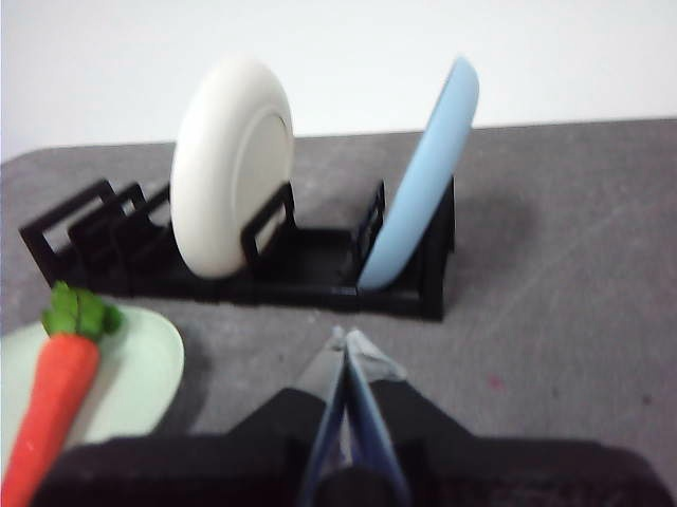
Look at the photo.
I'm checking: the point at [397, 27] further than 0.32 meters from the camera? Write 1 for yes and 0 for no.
1

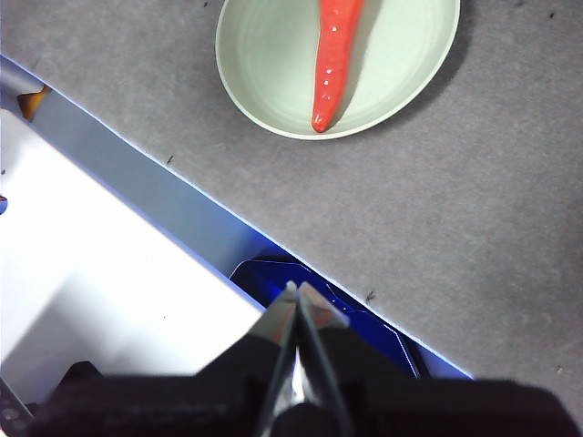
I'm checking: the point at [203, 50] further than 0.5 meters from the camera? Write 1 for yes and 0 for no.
0

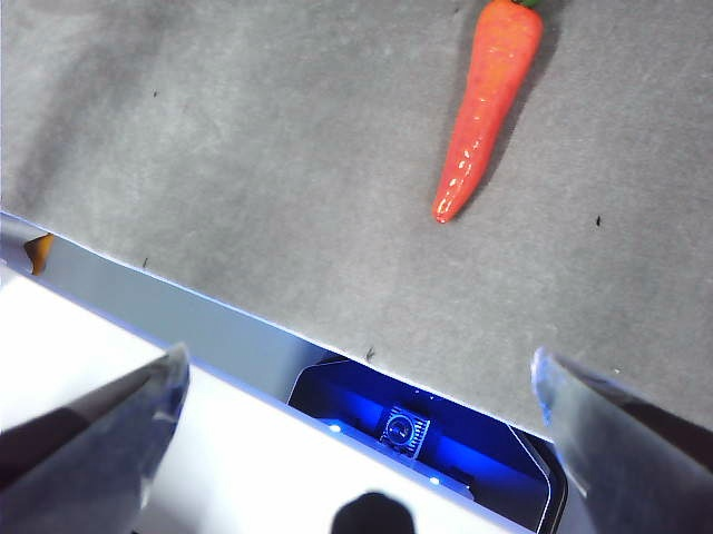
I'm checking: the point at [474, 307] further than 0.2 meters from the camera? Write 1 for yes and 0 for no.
1

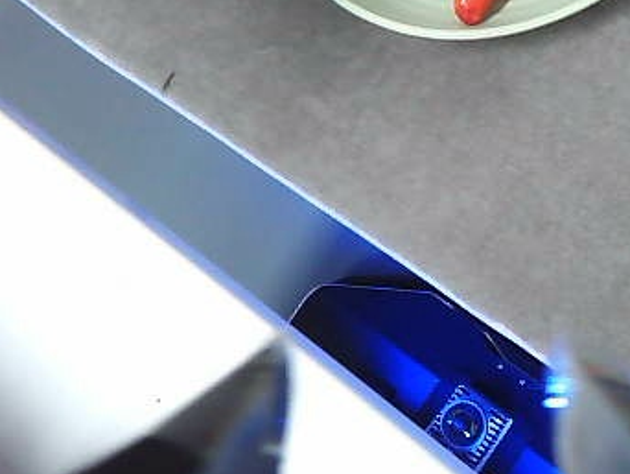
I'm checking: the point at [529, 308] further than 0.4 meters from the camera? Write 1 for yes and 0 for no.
0

